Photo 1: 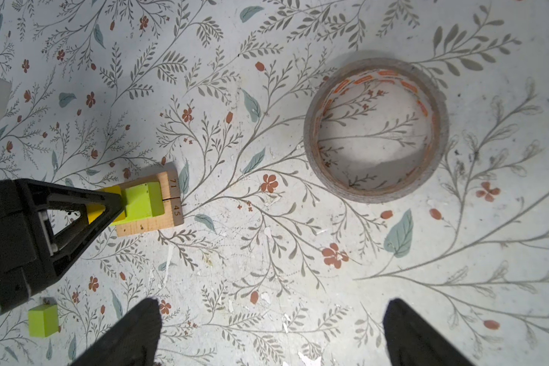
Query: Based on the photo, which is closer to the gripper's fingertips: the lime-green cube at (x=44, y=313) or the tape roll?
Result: tape roll
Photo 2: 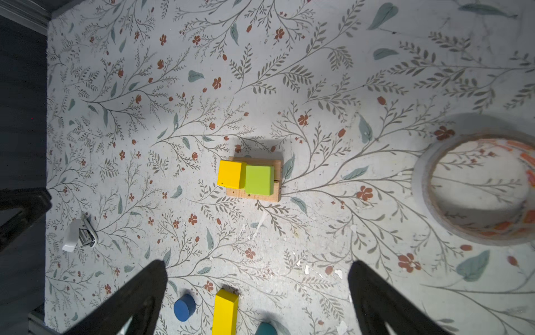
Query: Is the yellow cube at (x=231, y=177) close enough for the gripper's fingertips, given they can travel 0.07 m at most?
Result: no
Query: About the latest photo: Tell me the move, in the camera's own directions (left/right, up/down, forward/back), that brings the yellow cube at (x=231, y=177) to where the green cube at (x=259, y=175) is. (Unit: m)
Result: 0.033 to the right, 0.003 up, 0.013 back
